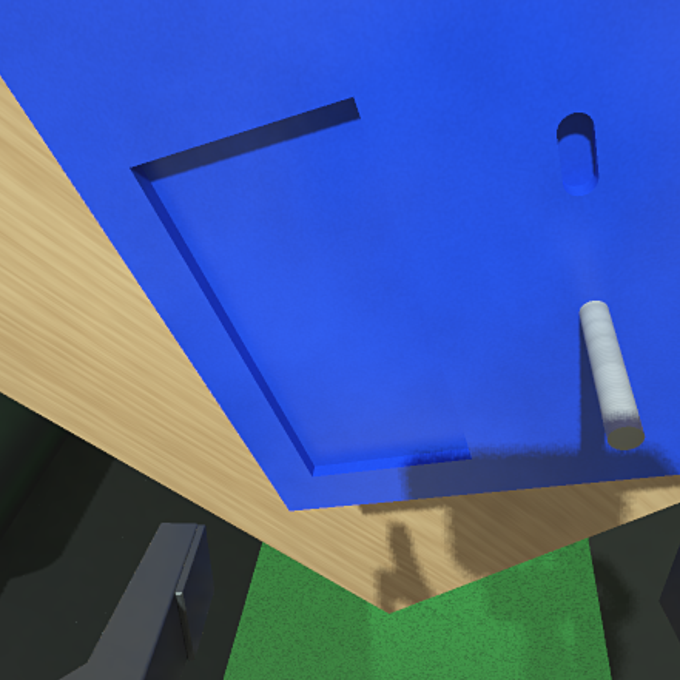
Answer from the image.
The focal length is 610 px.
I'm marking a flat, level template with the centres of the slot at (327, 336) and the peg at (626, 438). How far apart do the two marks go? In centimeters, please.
6.4 centimetres
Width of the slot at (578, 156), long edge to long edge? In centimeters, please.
0.7 centimetres
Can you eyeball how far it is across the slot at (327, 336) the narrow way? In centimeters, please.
5.1 centimetres
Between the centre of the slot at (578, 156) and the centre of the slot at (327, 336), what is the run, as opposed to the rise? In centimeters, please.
7.1 centimetres
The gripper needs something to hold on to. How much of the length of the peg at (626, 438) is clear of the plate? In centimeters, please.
3.9 centimetres
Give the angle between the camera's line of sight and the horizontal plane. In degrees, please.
50 deg
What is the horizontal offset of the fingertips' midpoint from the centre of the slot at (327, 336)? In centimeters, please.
3.1 centimetres
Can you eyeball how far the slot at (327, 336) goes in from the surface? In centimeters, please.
0.4 centimetres
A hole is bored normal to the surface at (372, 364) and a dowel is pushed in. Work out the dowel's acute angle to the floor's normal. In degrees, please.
0 deg
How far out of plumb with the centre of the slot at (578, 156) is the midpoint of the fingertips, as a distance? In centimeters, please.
5.6 centimetres
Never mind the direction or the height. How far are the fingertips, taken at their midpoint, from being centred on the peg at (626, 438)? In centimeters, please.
3.6 centimetres
